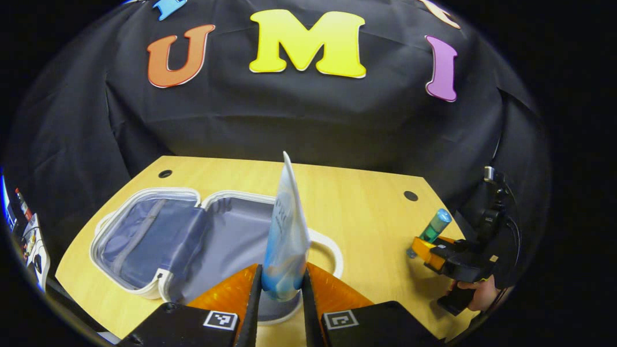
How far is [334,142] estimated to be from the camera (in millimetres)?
573

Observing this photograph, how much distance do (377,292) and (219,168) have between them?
22.97 inches

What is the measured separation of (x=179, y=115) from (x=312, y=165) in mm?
522

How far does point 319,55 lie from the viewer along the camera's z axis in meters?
0.416

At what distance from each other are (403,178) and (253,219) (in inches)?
20.96

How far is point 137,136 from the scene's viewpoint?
526 mm

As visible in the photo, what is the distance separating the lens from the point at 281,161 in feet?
2.032

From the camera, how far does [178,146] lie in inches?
22.41

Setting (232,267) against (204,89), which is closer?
(232,267)

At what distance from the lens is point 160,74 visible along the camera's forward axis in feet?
1.320

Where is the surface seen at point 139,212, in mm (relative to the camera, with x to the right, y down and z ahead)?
(-368, 91, 265)

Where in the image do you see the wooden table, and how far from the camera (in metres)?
(367,219), 0.413 metres

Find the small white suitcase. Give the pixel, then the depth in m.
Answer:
(148, 242), 0.211 m

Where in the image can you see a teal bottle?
[434, 225]

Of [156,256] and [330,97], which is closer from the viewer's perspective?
[156,256]

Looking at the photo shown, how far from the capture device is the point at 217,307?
0.060 m

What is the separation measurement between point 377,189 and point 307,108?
1.125 feet

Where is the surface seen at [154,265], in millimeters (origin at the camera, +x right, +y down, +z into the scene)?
(-239, 161, 175)

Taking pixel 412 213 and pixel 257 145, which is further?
pixel 257 145

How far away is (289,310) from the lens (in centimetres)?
19.7
